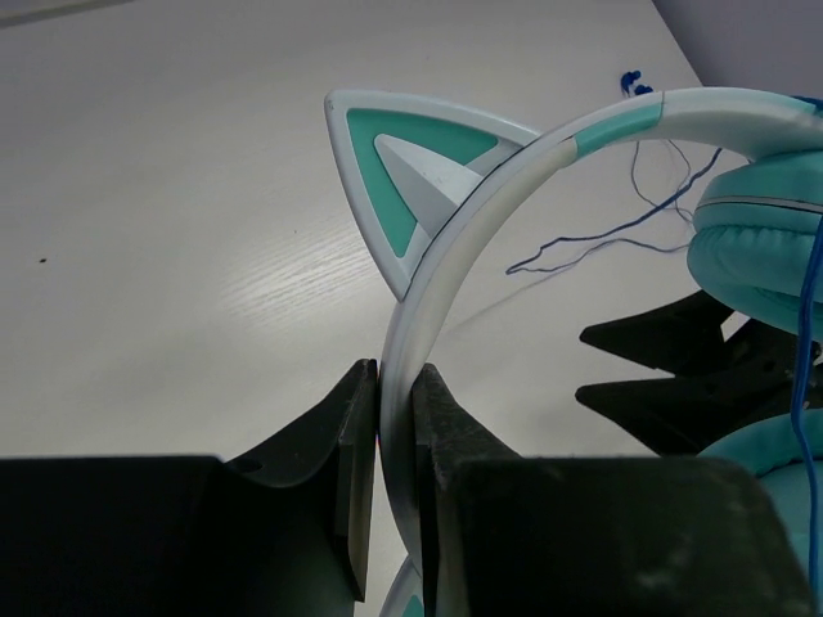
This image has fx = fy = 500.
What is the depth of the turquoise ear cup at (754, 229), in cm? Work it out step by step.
Real span ≈ 4.3 cm
Edges: (736, 310), (771, 157)
Span in the image = √((771 - 736)² + (310 - 157)²) = 157 px
Distance = focal length · real span / span in the image = 500 · 4.3 / 157 = 13.7 cm
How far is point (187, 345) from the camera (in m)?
0.43
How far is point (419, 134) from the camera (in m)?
0.12
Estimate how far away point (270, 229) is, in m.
0.47
